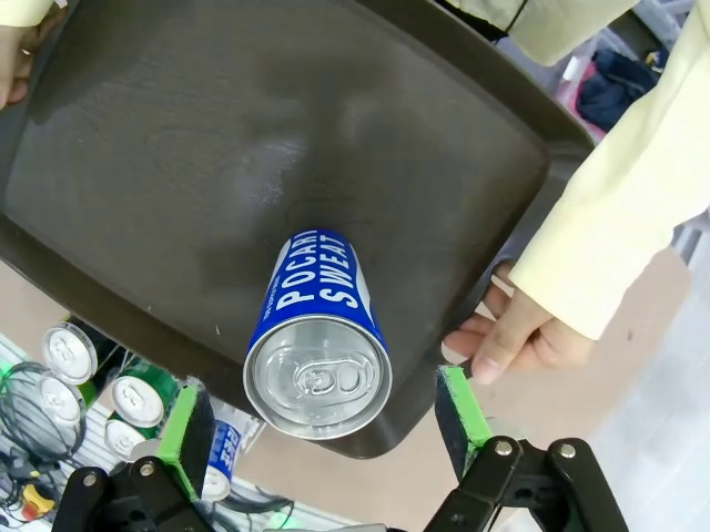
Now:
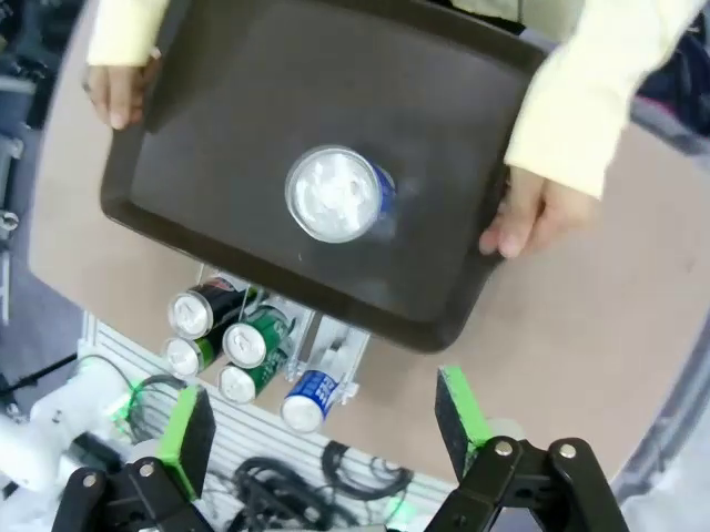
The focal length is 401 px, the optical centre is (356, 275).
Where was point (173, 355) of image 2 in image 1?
[49, 396]
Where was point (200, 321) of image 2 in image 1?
[82, 365]
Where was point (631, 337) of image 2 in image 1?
[554, 399]
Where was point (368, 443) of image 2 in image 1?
[264, 479]
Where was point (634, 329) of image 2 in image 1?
[558, 392]
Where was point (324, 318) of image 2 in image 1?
hidden
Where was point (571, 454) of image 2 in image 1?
on the gripper
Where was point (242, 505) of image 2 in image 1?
hidden
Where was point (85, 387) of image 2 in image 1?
out of view
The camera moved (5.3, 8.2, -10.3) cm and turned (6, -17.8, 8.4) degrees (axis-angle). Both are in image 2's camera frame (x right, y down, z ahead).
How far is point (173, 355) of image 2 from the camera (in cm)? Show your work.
Same point in image 1: (49, 396)
Lens distortion: too large to triangulate
Depth by eye ≈ 44.2 cm
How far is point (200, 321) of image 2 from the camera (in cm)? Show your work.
Same point in image 1: (82, 365)
Lens distortion: too large to triangulate
Depth by eye ≈ 42.1 cm
